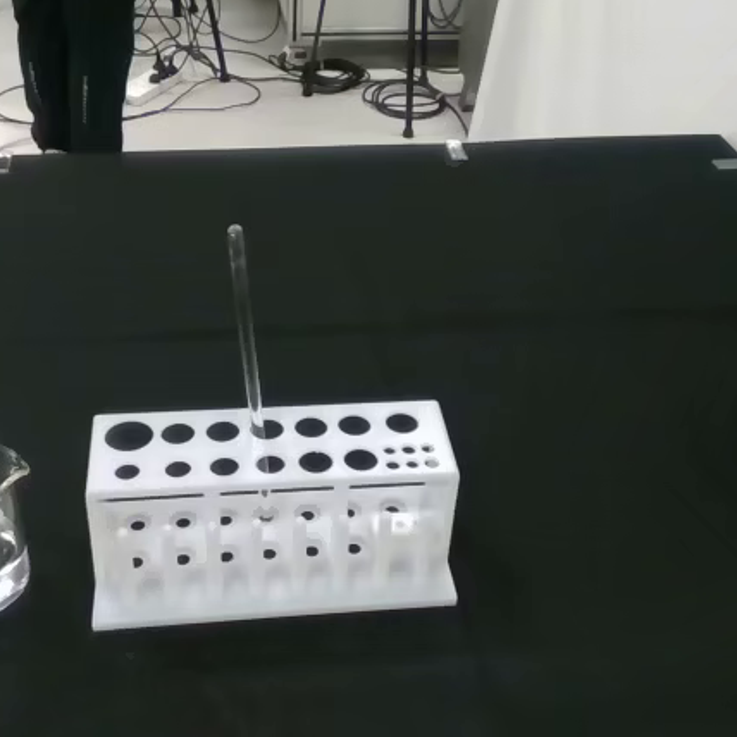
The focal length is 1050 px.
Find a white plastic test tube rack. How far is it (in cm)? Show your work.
Pixel: (271, 508)
Edges: (89, 523), (454, 503)
Size in the image = √((454 - 89)² + (523 - 503)²) = 366 px
True size ≈ 22.5 cm
Distance = focal length · true size / size in the image = 1050 · 22.5 / 366 = 64.5 cm
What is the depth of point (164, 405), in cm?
82.5
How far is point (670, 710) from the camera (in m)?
0.63
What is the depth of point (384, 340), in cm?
90.4
